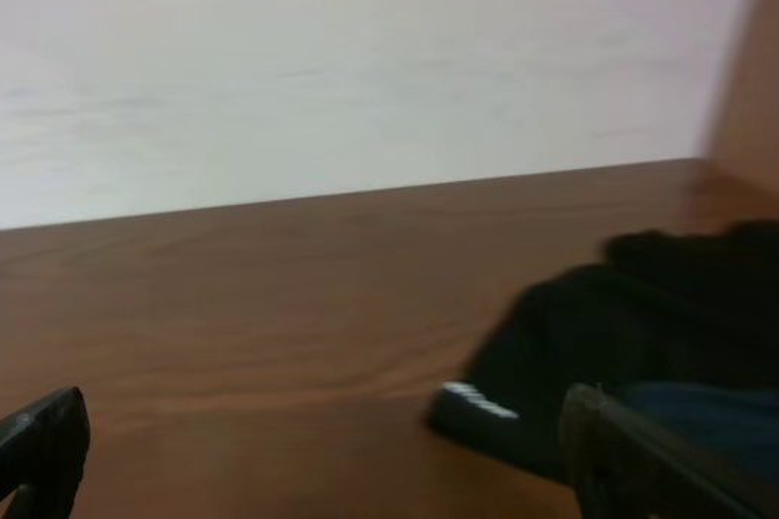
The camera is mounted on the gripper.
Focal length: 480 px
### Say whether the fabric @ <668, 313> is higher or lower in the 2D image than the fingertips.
Higher.

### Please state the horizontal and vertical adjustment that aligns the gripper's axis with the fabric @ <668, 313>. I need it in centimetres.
24 cm to the right, then 11 cm down.

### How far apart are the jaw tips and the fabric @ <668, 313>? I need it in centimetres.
34 cm.

